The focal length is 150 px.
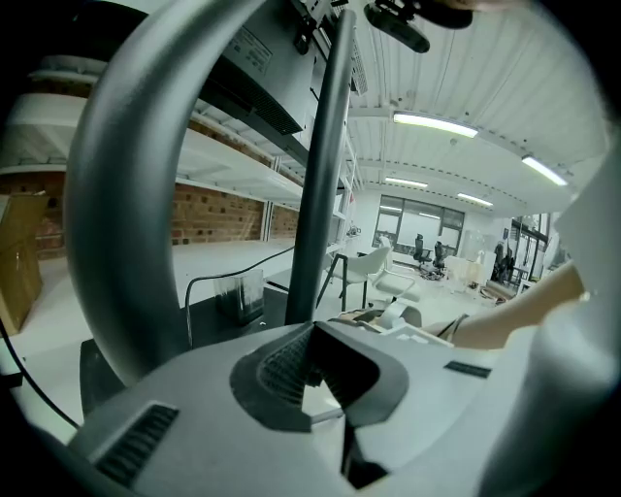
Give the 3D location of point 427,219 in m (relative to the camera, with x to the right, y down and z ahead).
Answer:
(4.145, -1.085, 4.328)

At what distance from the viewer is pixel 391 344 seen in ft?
0.228

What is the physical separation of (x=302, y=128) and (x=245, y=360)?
0.986 ft

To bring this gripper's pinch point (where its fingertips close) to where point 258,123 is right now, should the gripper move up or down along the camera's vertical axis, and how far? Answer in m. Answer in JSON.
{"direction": "up", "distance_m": 0.267}

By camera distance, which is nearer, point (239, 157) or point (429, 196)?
point (239, 157)

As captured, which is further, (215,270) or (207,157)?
(215,270)

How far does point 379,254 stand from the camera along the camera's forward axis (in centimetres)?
117.4

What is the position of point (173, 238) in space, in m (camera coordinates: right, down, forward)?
(-0.844, -0.076, 0.712)

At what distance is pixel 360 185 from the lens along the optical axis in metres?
4.589

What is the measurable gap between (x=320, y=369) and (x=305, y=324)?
0.037 metres

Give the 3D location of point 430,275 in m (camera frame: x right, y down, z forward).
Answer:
(3.477, 0.715, 3.525)

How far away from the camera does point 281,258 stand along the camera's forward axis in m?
0.929

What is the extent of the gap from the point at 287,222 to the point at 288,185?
1230mm

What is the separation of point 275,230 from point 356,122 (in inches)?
95.55

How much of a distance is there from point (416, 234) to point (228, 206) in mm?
5665

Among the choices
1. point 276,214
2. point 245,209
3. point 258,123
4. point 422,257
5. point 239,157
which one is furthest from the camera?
point 422,257

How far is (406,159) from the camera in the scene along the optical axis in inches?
110.02

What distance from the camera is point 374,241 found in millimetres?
5142

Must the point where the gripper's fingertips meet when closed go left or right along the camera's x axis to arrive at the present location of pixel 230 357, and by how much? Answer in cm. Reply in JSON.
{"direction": "left", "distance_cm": 4.7}

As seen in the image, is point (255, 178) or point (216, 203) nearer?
point (255, 178)

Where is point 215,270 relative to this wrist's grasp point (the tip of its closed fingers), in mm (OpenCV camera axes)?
(-404, 30, 445)

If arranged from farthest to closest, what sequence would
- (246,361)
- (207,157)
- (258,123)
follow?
(207,157), (258,123), (246,361)

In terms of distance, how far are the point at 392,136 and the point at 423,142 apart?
0.620 m

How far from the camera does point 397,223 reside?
477.1 cm

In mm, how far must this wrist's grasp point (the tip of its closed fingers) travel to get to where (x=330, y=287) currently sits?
1992

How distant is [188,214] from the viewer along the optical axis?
77.0 cm

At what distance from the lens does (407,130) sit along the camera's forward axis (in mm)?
1882
